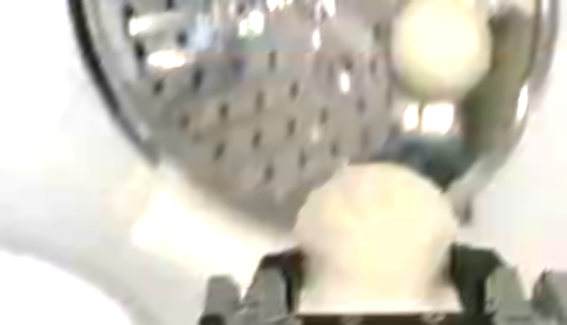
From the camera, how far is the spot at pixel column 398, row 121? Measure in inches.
It's 15.5 in away.

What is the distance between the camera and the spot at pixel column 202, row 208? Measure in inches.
Roughly 19.7 in from the viewpoint.

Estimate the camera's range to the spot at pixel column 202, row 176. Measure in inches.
Its depth is about 13.5 in.

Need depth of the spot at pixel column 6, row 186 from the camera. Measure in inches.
I'd estimate 17.5 in.

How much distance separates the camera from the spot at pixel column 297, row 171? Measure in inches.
About 14.6 in.

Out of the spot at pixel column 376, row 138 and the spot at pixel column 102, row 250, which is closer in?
The spot at pixel column 376, row 138 is closest.

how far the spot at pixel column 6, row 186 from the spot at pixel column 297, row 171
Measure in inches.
That's roughly 8.9 in.

